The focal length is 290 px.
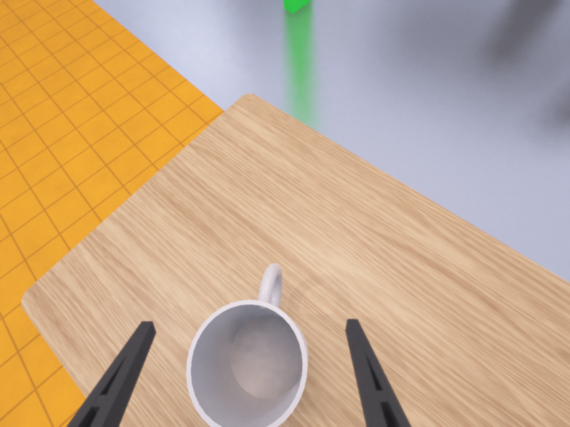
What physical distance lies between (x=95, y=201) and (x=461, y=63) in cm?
147.4

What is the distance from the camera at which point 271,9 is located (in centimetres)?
149.5

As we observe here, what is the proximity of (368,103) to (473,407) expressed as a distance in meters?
1.147

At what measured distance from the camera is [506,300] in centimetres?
28.1

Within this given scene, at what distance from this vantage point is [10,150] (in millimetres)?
412

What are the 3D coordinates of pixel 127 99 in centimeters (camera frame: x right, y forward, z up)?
(-24.0, 43.5, 17.4)

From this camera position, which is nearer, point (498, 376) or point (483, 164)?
point (498, 376)

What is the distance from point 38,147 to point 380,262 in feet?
1.606

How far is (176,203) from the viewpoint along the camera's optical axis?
354 mm

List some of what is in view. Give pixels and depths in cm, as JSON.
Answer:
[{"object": "mug", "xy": [248, 361], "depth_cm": 27.4}]

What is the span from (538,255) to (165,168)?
43.44 inches

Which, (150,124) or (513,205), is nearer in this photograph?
(150,124)

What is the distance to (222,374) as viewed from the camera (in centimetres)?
24.2

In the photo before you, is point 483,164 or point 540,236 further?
point 483,164

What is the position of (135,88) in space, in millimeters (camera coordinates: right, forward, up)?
(-231, 443, 194)

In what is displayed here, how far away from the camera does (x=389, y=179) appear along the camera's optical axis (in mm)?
343

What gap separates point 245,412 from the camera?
0.209m

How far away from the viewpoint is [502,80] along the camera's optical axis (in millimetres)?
1185
